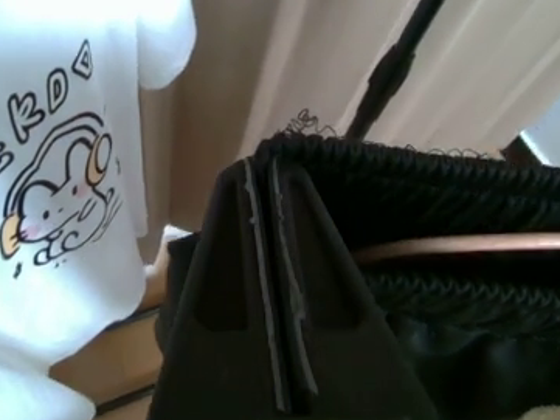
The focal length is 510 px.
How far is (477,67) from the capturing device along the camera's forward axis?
1.106 metres

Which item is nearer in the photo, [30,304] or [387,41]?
[30,304]

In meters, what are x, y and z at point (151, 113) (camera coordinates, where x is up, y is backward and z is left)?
(0.147, -0.750, 0.196)

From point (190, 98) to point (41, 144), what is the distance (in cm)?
45.0

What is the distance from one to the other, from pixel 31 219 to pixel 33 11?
196mm

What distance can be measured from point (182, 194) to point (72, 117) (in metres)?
0.687

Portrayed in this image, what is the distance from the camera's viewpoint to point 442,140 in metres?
1.452

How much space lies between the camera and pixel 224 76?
75.7 centimetres

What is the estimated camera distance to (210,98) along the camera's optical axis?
2.646ft

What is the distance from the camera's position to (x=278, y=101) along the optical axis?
977mm

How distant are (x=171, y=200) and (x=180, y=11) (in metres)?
0.650

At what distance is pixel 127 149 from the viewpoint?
1.968 feet

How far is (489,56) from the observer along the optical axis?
1088 mm

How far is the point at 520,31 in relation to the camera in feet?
3.448

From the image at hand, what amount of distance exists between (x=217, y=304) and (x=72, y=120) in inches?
14.98

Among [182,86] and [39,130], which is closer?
[39,130]

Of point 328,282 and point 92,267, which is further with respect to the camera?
point 92,267

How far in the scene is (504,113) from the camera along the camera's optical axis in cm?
146.2

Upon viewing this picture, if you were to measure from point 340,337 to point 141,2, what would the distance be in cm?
45.9

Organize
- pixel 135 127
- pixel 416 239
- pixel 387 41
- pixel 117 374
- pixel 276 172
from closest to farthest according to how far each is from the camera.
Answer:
1. pixel 276 172
2. pixel 416 239
3. pixel 135 127
4. pixel 387 41
5. pixel 117 374

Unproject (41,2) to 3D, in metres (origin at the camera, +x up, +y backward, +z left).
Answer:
(0.140, -0.319, 0.161)

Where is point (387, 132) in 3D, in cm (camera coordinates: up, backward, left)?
(18.0, -118.8, -24.1)

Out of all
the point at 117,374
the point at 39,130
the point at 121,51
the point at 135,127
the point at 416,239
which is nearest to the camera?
the point at 416,239
